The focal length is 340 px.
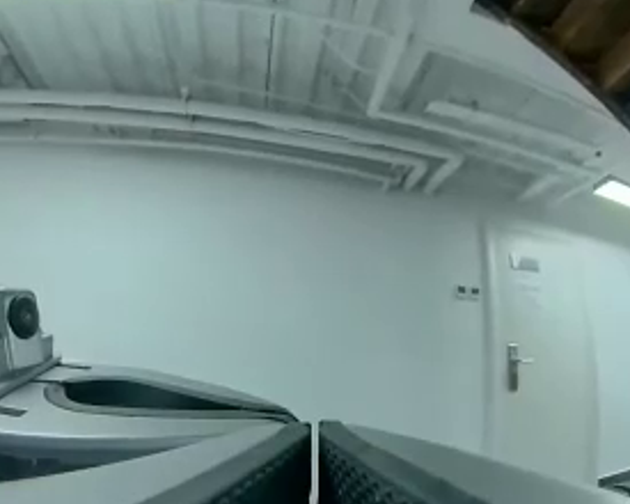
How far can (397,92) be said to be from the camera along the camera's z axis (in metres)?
1.763

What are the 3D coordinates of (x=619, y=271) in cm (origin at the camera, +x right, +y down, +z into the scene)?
(269.7, 17.1, 247.6)

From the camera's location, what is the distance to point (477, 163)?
2.442 meters

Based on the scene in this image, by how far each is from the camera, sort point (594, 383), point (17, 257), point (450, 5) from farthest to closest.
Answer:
1. point (594, 383)
2. point (17, 257)
3. point (450, 5)

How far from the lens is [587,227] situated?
101.25 inches

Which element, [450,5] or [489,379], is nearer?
[450,5]

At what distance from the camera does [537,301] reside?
89.30 inches

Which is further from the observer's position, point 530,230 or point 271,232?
point 530,230

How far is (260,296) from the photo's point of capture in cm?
204.2

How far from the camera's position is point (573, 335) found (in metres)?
2.214

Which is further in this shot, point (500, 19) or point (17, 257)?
point (17, 257)

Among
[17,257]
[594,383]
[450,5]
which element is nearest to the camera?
[450,5]

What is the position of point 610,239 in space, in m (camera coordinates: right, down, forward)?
(2.681, -0.116, 2.576)

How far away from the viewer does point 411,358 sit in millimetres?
2028

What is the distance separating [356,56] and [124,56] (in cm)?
140.3

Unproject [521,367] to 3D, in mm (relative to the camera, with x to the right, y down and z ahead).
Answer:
(1402, 787, 2084)

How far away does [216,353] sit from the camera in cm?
190.3

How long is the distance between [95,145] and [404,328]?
2488 mm

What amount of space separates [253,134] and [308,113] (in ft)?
1.424

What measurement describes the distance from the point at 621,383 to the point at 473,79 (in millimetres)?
2602

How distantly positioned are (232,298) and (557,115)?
2355mm

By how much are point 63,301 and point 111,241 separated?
1.586 ft

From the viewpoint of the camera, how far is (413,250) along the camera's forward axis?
89.29 inches
